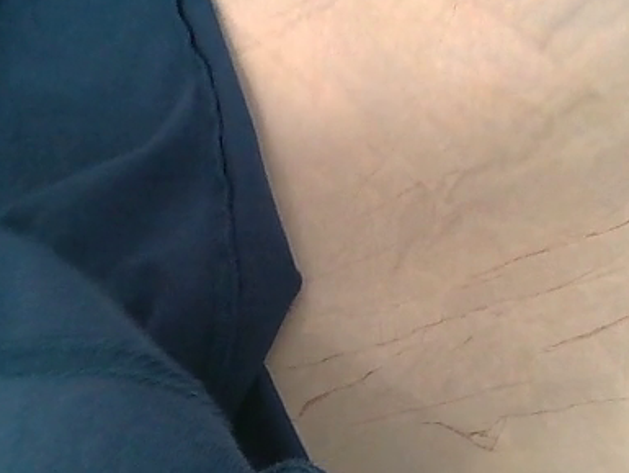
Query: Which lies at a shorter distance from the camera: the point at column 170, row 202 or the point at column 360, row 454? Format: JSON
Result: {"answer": "point at column 360, row 454"}
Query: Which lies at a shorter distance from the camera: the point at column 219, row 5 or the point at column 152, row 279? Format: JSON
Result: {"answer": "point at column 152, row 279"}
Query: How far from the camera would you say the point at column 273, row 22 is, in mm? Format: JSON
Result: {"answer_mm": 237}
